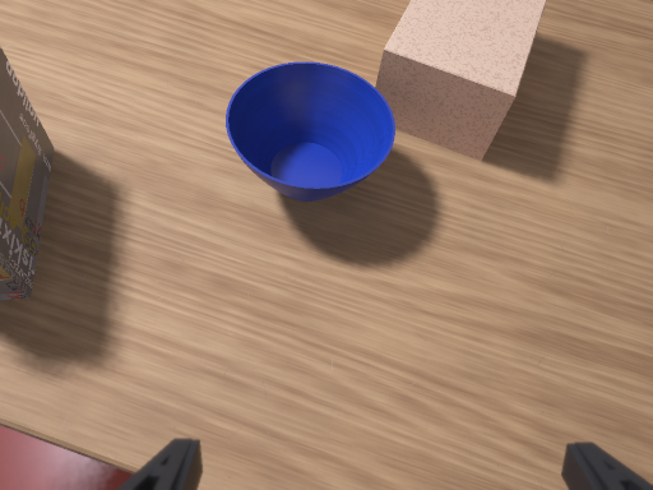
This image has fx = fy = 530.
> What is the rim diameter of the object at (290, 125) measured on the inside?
approx. 101 millimetres
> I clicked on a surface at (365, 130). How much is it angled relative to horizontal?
approx. 62°
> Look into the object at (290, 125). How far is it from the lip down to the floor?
approx. 49 millimetres
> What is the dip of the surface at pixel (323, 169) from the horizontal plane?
approx. 0°
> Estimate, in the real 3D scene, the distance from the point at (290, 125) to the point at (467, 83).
approx. 122 millimetres
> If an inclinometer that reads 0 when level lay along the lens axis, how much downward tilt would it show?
approx. 59°
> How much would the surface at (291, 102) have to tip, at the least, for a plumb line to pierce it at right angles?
approx. 61°
